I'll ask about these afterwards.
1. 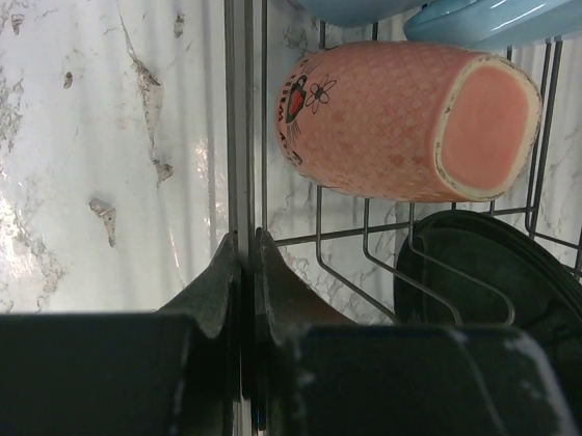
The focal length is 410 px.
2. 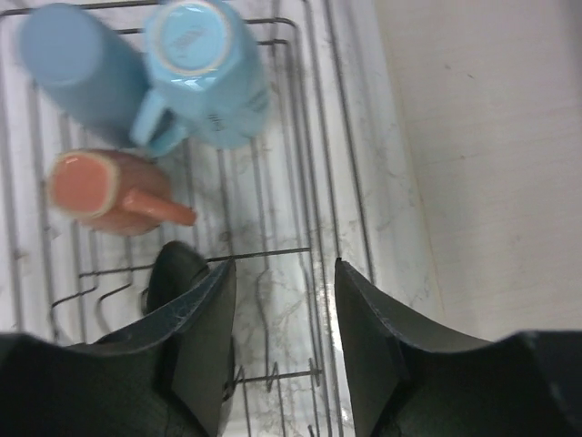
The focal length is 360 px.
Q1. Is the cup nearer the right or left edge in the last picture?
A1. left

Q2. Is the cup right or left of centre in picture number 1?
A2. right

